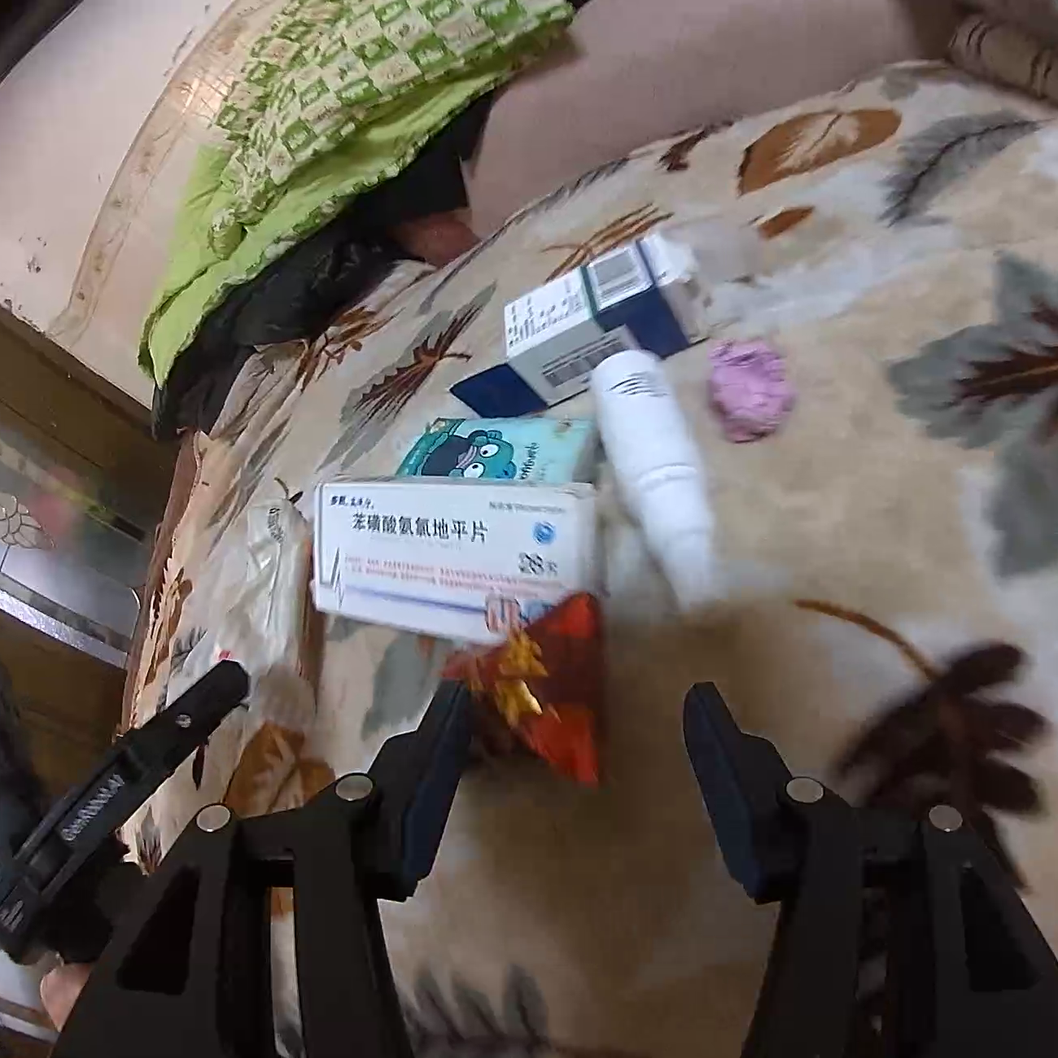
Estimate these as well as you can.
Relative position in the image: is the white bottle right or left of the white medicine box seen at (455, 554)?
(A) left (B) right
Answer: B
Horizontally, relative to the pink crumpled ball, is the white medicine box seen at (455, 554) left or right in the picture?
(A) right (B) left
Answer: B
The teal box seen at (496, 452) is the destination. Which way should the white bottle be pushed: left or right?
(A) left (B) right
Answer: A
